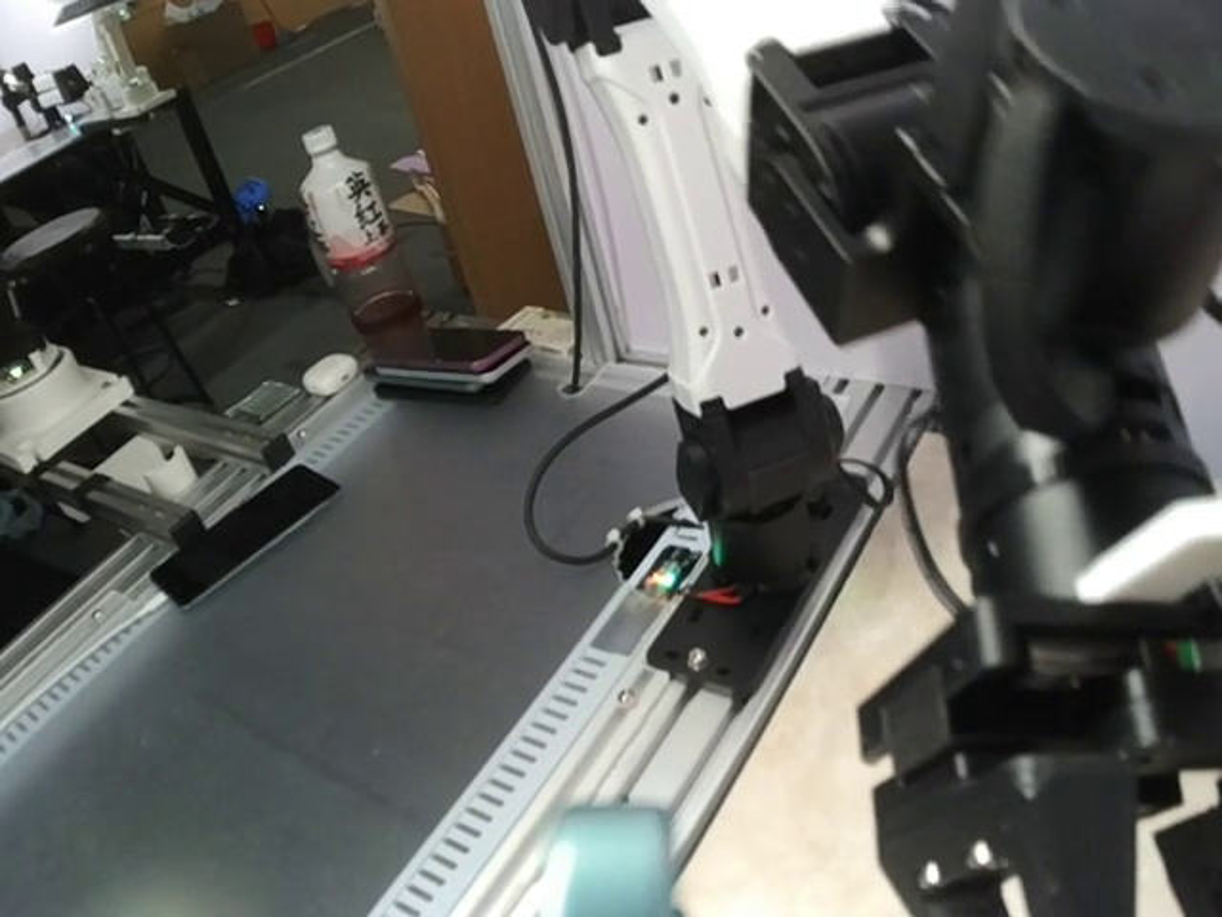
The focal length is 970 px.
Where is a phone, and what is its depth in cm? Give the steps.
Pixel: (298, 491)
Edges: (166, 592), (321, 477)
Size in the image = √((321 - 166)² + (592 - 477)²) = 193 px
Actual size ≈ 16.0 cm
Depth = focal length · actual size / size in the image = 970 · 16.0 / 193 = 80.4 cm
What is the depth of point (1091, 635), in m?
0.158
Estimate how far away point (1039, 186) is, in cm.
16.0
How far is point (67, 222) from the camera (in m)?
2.652
